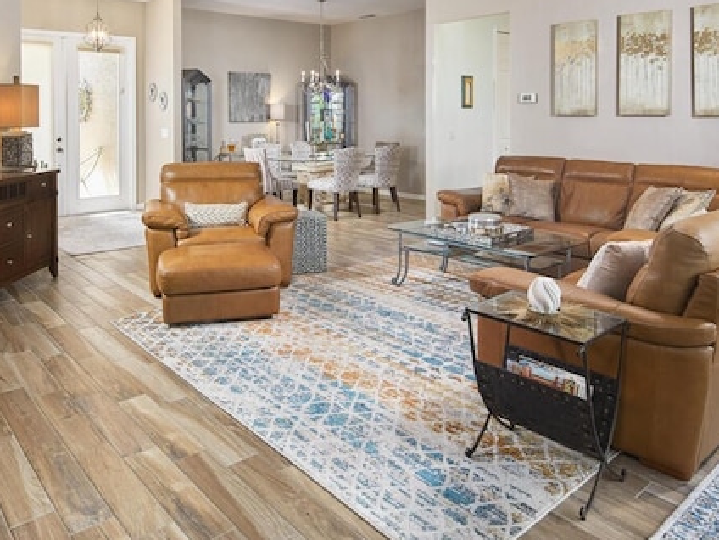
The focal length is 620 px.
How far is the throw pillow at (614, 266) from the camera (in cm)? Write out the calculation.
Endpoints: (648, 238), (613, 299)
Physical span ~ 29.6 cm
Span in the image = sqrt((648 - 613)**2 + (299 - 238)**2) = 70 px
Distance from the camera = focal length * physical span / span in the image = 620 * 29.6 / 70 = 262.2 cm
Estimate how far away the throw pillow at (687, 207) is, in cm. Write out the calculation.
Endpoints: (660, 229), (715, 191)
Physical span ~ 48.0 cm
Span in the image = sqrt((715 - 660)**2 + (229 - 191)**2) = 67 px
Distance from the camera = focal length * physical span / span in the image = 620 * 48.0 / 67 = 444.2 cm
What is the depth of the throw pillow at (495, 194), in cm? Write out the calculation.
Endpoints: (495, 173), (495, 213)
Physical span ~ 36.3 cm
Span in the image = 213 - 173 = 40 px
Distance from the camera = focal length * physical span / span in the image = 620 * 36.3 / 40 = 562.6 cm
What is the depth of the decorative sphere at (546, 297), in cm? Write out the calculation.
Endpoints: (543, 276), (543, 314)
Physical span ~ 14.4 cm
Span in the image = 314 - 276 = 38 px
Distance from the camera = focal length * physical span / span in the image = 620 * 14.4 / 38 = 234.9 cm
